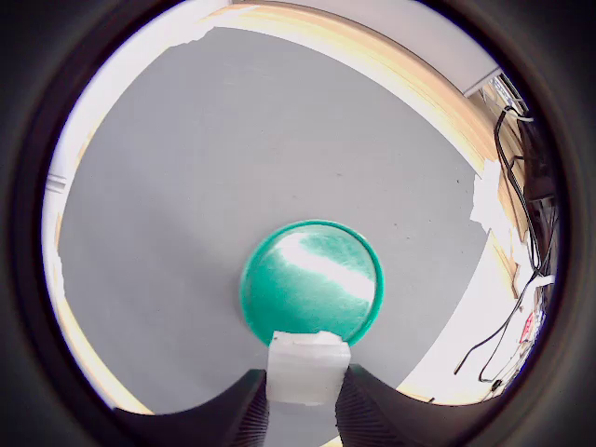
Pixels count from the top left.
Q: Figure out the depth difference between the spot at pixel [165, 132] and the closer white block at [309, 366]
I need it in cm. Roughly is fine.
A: 8
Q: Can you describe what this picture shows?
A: A wide-angle view looks down on a grey work surface with a round green disc on it, a white object at the gripper's dark fingers, and black cables off to the right.
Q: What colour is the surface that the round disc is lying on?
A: The surface is grey.
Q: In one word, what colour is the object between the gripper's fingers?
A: White
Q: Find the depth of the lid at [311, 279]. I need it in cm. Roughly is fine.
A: 15
